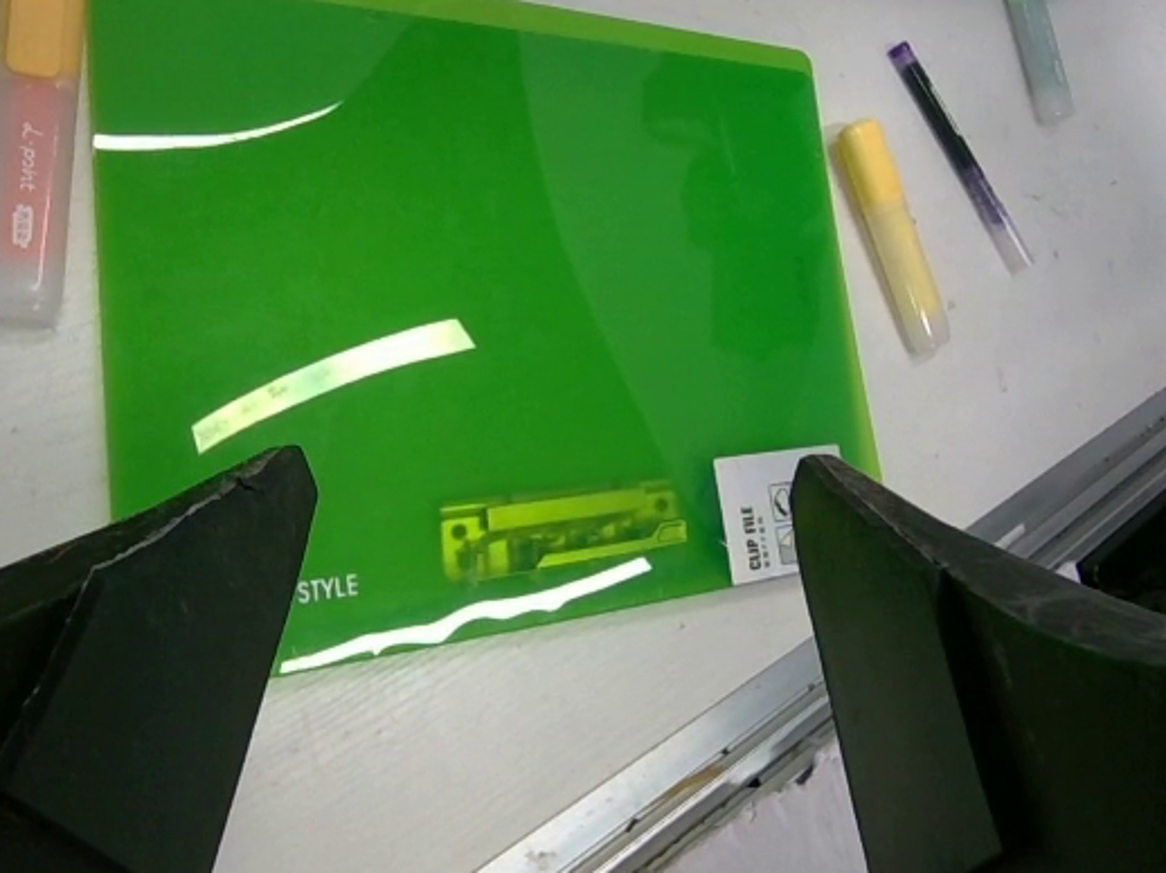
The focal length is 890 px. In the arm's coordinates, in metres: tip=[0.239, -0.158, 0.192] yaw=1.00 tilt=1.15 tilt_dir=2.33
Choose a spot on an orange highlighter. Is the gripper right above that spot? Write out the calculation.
Orange highlighter: at (28, 129)
Spot straight below the gripper: (322, 513)
Gap right in the picture ≈ -0.098 m
Gap up in the picture ≈ 0.110 m
Picture right, in the arm's axes = (cos(yaw), sin(yaw)) = (cos(1.00), sin(1.00)) = (0.540, 0.841)
Picture up, in the arm's axes = (-sin(yaw), cos(yaw)) = (-0.841, 0.540)
Move = gap right × picture right + gap up × picture up = -0.098 × (0.540, 0.841) + 0.110 × (-0.841, 0.540) = (-0.145, -0.023) m
New position = tip + move = (0.239, -0.158) + (-0.145, -0.023) = (0.094, -0.181) m
Distance to move = √((-0.145)² + (-0.023)²) = 0.147 m
Lined up (within 0.02 m)? 0.147 ≥ 0.02, so no
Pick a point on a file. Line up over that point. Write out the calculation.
File: at (462, 253)
Spot straight below the gripper: (322, 513)
Gap right in the picture ≈ 0.045 m
Gap up in the picture ≈ 0.098 m
Picture right, in the arm's axes = (cos(yaw), sin(yaw)) = (cos(1.00), sin(1.00)) = (0.540, 0.841)
Picture up, in the arm's axes = (-sin(yaw), cos(yaw)) = (-0.841, 0.540)
Move = gap right × picture right + gap up × picture up = 0.045 × (0.540, 0.841) + 0.098 × (-0.841, 0.540) = (-0.058, 0.091) m
New position = tip + move = (0.239, -0.158) + (-0.058, 0.091) = (0.181, -0.067) m
Distance to move = √((-0.058)² + 0.091²) = 0.108 m
Already lined up (within 0.02 m)? 0.108 ≥ 0.02, so no
